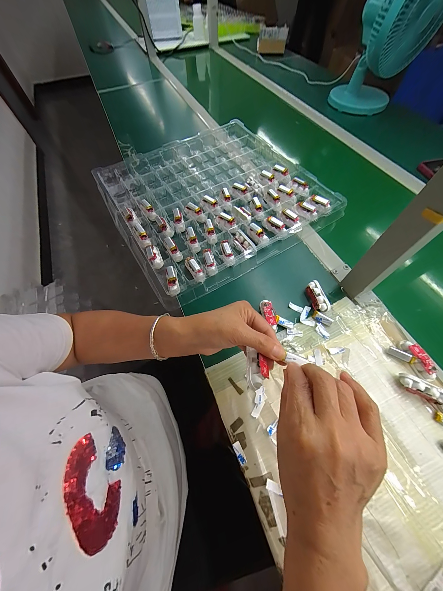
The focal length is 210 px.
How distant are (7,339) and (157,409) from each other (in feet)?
0.838

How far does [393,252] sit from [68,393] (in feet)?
1.464

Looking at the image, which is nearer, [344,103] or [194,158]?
[194,158]

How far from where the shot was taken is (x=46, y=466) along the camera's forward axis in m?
0.186

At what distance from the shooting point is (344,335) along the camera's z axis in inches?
13.91

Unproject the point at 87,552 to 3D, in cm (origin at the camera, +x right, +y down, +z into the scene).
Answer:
(-11.4, 21.9, 17.6)

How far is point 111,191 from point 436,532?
31.99 inches

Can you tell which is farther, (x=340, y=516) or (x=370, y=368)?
(x=370, y=368)

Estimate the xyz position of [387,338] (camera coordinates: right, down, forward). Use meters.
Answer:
(0.279, 0.072, 0.346)

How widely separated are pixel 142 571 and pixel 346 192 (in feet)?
4.318

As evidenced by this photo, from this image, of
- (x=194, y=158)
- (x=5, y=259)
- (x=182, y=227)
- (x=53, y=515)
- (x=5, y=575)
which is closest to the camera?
(x=5, y=575)

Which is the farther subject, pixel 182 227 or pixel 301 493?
pixel 182 227

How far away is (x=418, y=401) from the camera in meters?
0.305

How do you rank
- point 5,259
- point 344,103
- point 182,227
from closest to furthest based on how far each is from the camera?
point 182,227
point 344,103
point 5,259

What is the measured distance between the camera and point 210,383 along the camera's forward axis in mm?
328

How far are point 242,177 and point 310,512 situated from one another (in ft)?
1.962

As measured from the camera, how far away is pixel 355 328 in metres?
0.359

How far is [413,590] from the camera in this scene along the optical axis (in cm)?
22.1

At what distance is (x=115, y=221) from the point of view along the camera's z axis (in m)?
0.483

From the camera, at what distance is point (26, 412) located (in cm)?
18.8

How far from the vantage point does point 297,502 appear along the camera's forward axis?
0.164m

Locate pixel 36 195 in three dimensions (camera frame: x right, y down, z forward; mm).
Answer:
(-1324, -718, 1477)

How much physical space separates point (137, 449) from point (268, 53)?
1.666 m
